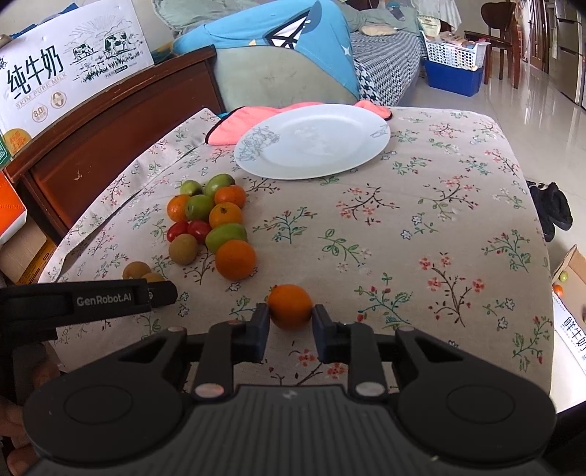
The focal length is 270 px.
The spot at (85, 288) lies at roughly 94 mm from the camera.
Of the blue cover at (244, 29) and the spot at (76, 344), the camera is closer to the spot at (76, 344).
The camera depth at the lone orange at (290, 306) is 142 mm.
Between the pink cloth at (234, 123) and the spot at (315, 163), the one that lies farther from the camera is the pink cloth at (234, 123).
The distance between the lens and the spot at (164, 308) is 209 mm.
Checking the spot at (311, 226) against the spot at (92, 211), the farther from the camera turns out to be the spot at (92, 211).
distance from the lone orange at (290, 306) to the spot at (315, 163) is roughly 205 mm
Between the pink cloth at (234, 123) and the blue cover at (244, 29), the distance is 242 mm.
